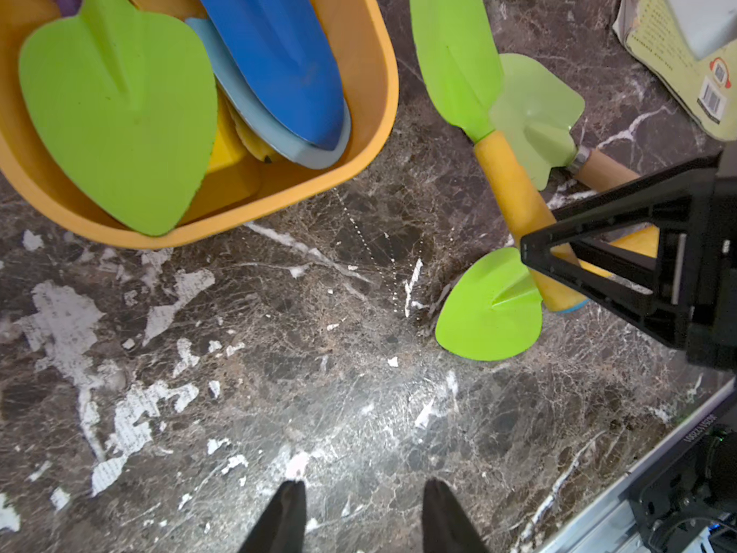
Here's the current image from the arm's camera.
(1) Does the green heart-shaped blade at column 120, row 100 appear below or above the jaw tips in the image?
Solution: above
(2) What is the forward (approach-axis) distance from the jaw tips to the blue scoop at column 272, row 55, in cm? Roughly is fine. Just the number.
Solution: 15
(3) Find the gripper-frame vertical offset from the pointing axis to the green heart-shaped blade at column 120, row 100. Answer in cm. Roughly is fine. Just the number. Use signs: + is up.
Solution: 9
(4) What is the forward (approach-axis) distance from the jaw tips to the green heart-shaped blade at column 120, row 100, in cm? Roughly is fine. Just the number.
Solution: 11
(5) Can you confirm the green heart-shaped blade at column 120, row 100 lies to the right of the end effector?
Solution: no
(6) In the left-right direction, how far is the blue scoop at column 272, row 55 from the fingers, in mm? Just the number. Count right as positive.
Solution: -46
